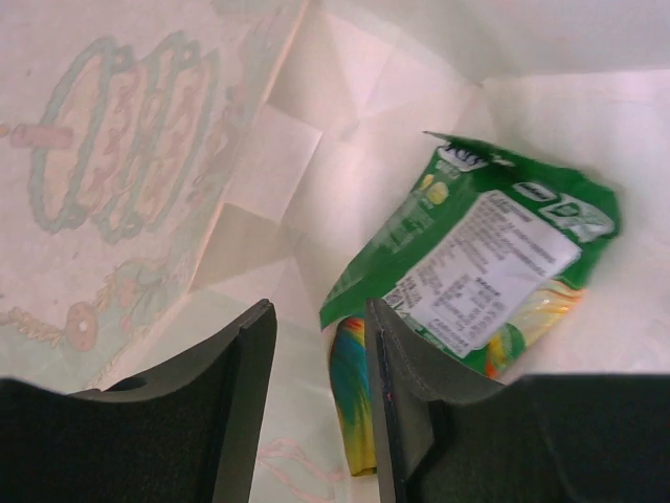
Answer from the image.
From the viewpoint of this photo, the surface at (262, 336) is 12.4 cm away.
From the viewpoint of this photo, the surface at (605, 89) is 20.2 cm away.
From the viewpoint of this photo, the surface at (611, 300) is 19.5 cm away.
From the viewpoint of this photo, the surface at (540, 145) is 21.9 cm away.
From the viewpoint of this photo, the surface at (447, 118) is 25.2 cm away.
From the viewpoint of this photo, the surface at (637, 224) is 19.1 cm away.
